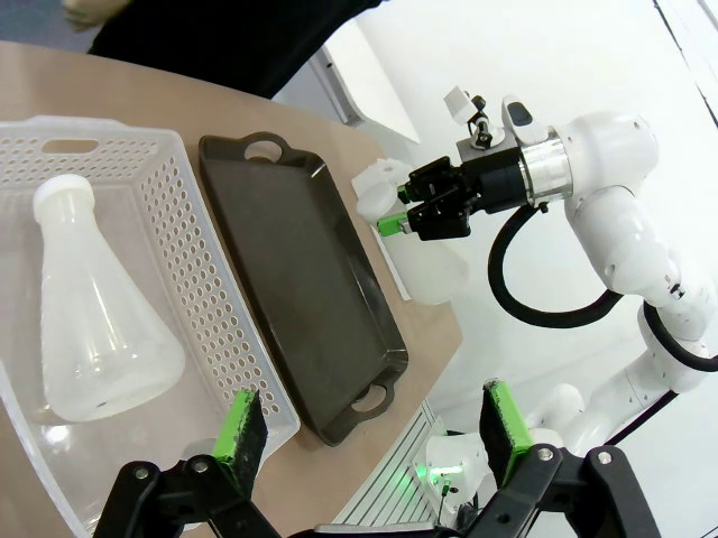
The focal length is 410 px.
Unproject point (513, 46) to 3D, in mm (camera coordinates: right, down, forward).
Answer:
(593, -876, 1309)

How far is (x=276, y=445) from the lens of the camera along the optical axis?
304 millimetres

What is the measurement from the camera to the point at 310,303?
20.88 inches

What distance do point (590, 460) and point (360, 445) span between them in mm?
465

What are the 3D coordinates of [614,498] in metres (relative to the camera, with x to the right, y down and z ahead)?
(0.058, 0.051, 0.069)

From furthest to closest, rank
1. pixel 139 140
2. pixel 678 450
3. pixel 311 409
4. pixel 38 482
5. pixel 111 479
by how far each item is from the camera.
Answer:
pixel 678 450 → pixel 311 409 → pixel 139 140 → pixel 111 479 → pixel 38 482

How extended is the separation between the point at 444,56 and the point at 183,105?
127.8 centimetres

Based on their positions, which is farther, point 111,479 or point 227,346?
point 227,346

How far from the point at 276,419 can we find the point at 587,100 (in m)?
1.538

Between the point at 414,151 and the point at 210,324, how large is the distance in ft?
4.500

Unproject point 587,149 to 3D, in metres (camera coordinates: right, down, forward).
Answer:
(0.244, -0.133, 0.372)

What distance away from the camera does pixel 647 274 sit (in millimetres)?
365

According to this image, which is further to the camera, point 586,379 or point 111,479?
point 586,379

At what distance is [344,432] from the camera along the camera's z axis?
45.5cm

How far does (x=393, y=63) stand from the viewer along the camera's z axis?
1.490m

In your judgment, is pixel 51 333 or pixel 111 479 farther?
pixel 111 479

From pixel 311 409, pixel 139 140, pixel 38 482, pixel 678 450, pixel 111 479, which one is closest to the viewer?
pixel 38 482

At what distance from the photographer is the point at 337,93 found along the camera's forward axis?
3.370 ft

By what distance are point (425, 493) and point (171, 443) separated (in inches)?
29.84

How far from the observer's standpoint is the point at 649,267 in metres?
0.362

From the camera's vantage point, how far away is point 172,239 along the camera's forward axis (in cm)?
34.6

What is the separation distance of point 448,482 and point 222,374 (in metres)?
0.753

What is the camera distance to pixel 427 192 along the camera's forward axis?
1.465ft
